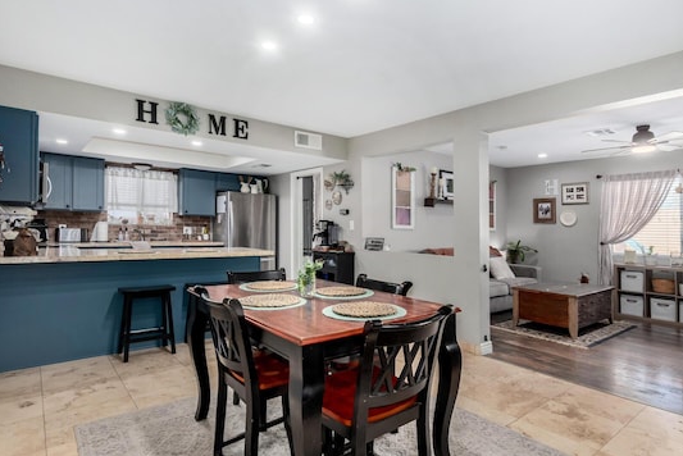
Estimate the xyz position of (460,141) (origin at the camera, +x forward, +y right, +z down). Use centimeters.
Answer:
(400, 124, -90)

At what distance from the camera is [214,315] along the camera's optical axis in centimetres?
193

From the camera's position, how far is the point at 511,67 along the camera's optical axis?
2.90 metres

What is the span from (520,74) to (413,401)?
2.61 meters

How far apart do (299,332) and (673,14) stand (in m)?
2.67

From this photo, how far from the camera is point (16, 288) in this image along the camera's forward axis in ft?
11.2

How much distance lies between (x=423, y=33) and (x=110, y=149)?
14.4 ft

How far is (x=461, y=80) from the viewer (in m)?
3.19

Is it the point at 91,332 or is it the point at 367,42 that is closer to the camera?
the point at 367,42

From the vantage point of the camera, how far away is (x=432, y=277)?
14.1 ft

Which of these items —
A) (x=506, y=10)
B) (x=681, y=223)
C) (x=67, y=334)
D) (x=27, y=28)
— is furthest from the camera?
(x=681, y=223)

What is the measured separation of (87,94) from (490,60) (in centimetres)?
333

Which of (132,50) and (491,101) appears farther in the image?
(491,101)

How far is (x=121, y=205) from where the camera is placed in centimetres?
611

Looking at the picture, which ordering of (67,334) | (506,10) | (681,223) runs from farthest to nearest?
(681,223) → (67,334) → (506,10)

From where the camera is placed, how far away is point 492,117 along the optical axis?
369 cm

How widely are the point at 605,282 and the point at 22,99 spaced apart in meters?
7.36

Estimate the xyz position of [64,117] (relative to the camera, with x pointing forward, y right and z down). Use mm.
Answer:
(3480, -2337, -945)

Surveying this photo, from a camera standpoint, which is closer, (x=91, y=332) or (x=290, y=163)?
(x=91, y=332)

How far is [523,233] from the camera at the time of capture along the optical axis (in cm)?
719

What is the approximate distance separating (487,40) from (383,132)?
2.39 m

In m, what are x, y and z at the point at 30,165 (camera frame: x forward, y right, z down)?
(3.32, -2.49, -0.50)

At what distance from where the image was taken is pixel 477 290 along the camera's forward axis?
151 inches
